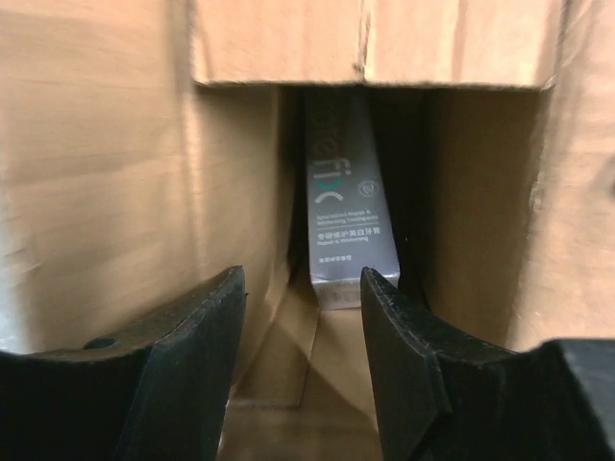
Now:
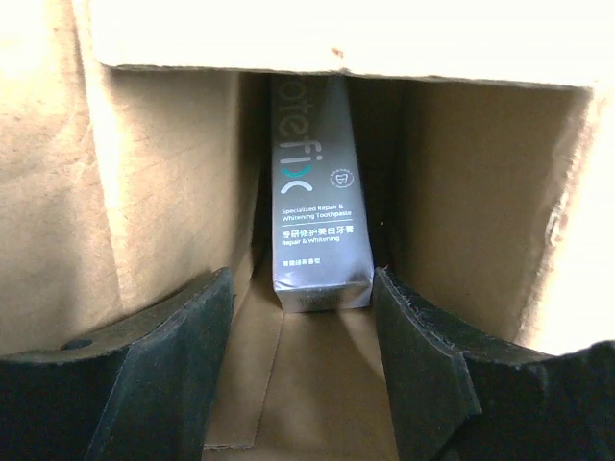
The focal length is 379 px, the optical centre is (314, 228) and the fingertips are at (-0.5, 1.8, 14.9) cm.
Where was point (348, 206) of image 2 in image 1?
[374, 211]
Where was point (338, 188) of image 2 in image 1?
[365, 197]
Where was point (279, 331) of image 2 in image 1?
[317, 318]
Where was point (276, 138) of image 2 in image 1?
[310, 158]
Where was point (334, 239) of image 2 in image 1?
[364, 239]
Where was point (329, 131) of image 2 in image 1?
[355, 148]
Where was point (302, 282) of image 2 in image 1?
[336, 276]
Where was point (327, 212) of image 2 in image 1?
[356, 217]
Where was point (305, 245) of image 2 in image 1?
[337, 244]
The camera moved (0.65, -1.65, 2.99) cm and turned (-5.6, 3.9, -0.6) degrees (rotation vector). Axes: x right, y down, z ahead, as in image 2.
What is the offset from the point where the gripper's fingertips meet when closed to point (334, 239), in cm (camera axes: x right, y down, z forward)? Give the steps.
Match in image 1: (364, 239)
Lens distortion: small
Corrected for the turn = (364, 239) rotated by (5.6, -3.9, 0.6) degrees = (338, 202)
Shift in y = 202 - 239 = -37 px
Pixels from centre = 202 - 228 = -26 px
Depth = (focal length * move down - pixels from centre * move ahead) / shift = (379 * (-1.65) - (-26) * 2.99) / (-37) = (-625.35 - (-77.74)) / (-37) = -547.61 / (-37) = 14.8 cm
Right of the camera = (x - centre x) * depth / focal length = (334 - 314) * 14.8 / 379 = 0.8 cm
Down from the camera = (y - centre y) * depth / focal length = (239 - 228) * 14.8 / 379 = 0.4 cm
From the fingertips = (right, down, depth) - fingertips = (0.8, 0.4, 14.8) - (-0.5, 1.8, 14.9) = (1.3, -1.4, -0.1) cm
Between the fingers? maybe
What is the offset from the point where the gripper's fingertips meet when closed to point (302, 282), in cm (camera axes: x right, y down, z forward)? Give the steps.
Match in image 1: (336, 276)
Lens distortion: small
Corrected for the turn = (336, 276) rotated by (5.6, -3.9, 0.6) degrees = (310, 239)
Shift in y = 239 - 282 = -43 px
Pixels from centre = 239 - 228 = 11 px
Depth = (focal length * move down - pixels from centre * move ahead) / shift = (379 * (-1.65) - 11 * 2.99) / (-43) = (-625.35 - 32.89) / (-43) = -658.24 / (-43) = 15.3 cm
Right of the camera = (x - centre x) * depth / focal length = (302 - 314) * 15.3 / 379 = -0.5 cm
Down from the camera = (y - centre y) * depth / focal length = (282 - 228) * 15.3 / 379 = 2.2 cm
From the fingertips = (right, down, depth) - fingertips = (-0.5, 2.2, 15.3) - (-0.5, 1.8, 14.9) = (0.0, 0.4, 0.4) cm
Between the fingers? yes
